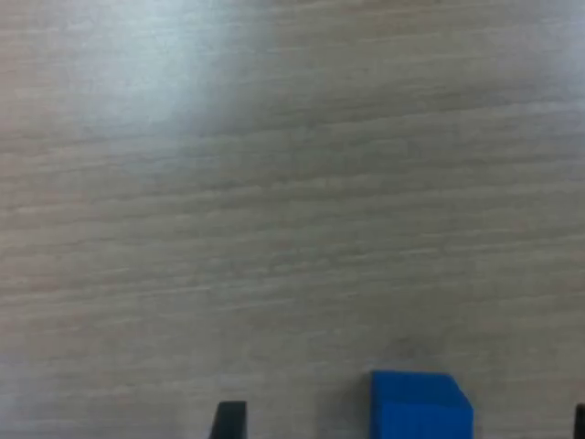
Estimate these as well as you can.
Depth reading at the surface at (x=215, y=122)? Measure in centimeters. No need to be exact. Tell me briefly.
Close to 18cm.
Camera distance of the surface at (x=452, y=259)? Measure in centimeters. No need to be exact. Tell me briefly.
Depth: 18cm.
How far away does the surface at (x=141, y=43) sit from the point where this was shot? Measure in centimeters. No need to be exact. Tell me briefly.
Looks like 18cm.
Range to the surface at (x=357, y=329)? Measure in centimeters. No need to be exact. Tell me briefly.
18cm.
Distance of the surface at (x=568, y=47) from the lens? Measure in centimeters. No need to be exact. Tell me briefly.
17cm from the camera.
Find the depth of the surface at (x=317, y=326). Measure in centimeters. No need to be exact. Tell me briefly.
The surface at (x=317, y=326) sits about 18cm away.
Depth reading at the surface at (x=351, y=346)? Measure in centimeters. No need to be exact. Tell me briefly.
Its depth is about 18cm.
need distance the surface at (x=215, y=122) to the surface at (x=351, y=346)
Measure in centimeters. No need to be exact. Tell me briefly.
The distance is about 8cm.
